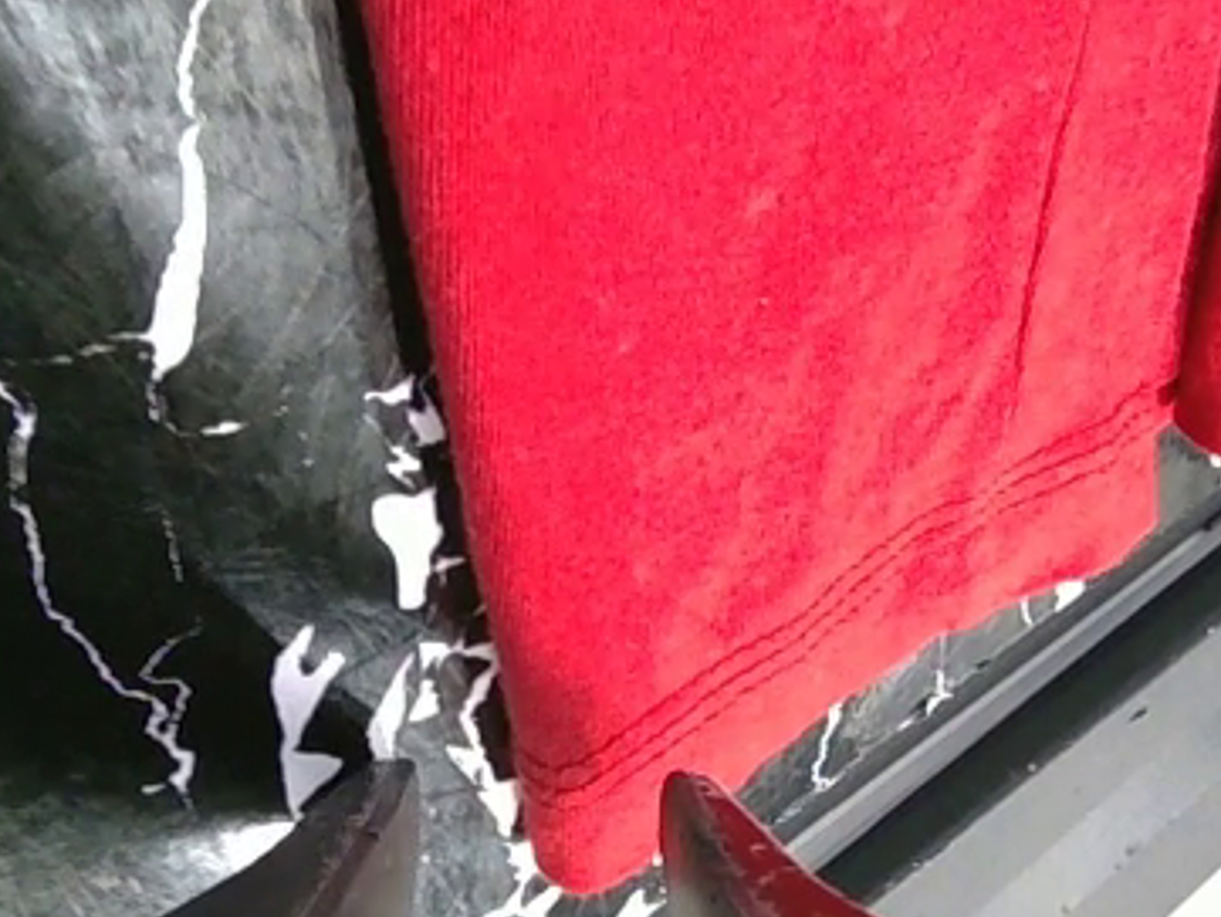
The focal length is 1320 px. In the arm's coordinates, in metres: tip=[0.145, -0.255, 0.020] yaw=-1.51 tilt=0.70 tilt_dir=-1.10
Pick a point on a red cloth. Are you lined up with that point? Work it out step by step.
Red cloth: at (820, 181)
Going straight down, the gripper lands at: (471, 749)
Error right in the image ≈ 0.041 m
Error up in the image ≈ 0.063 m
Image right, in the arm's axes = (cos(yaw), sin(yaw)) = (cos(-1.51), sin(-1.51)) = (0.061, -0.998)
Image up, in the arm's axes = (-sin(yaw), cos(yaw)) = (0.998, 0.061)
Move = error right × image right + error up × image up = 0.041 × (0.061, -0.998) + 0.063 × (0.998, 0.061) = (0.065, -0.037) m
Target = tip + move = (0.145, -0.255) + (0.065, -0.037) = (0.210, -0.292) m
Distance to move = √(0.065² + (-0.037)²) = 0.075 m
Lined up (within 0.02 m)? 0.075 ≥ 0.02, so no
